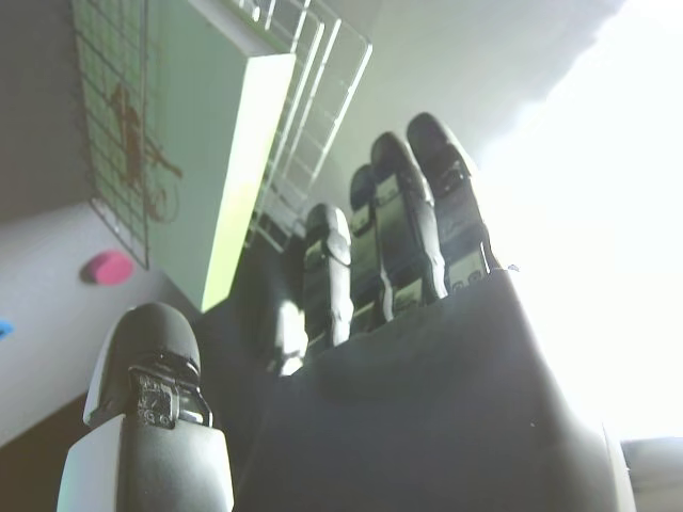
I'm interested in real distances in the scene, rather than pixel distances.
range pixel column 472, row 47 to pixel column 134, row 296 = 20.1in
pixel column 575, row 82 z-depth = 12.2in
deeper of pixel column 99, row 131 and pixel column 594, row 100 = pixel column 594, row 100
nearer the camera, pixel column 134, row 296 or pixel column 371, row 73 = pixel column 371, row 73
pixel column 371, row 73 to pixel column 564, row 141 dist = 8.2in
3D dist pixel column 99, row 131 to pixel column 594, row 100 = 16.0in
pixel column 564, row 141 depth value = 13.2in
